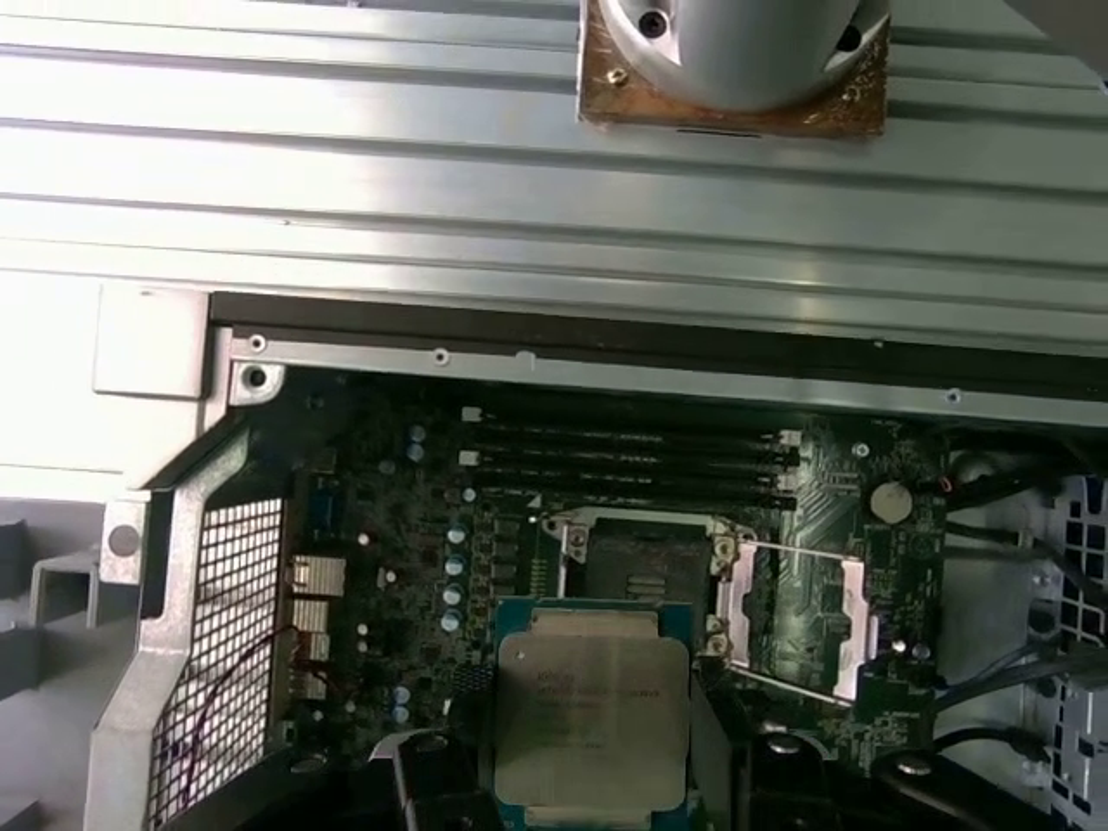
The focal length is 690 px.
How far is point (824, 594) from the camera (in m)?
0.327
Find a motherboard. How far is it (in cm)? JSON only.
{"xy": [459, 497], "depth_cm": 33.0}
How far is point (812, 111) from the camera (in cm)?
35.0
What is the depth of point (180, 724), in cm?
20.6
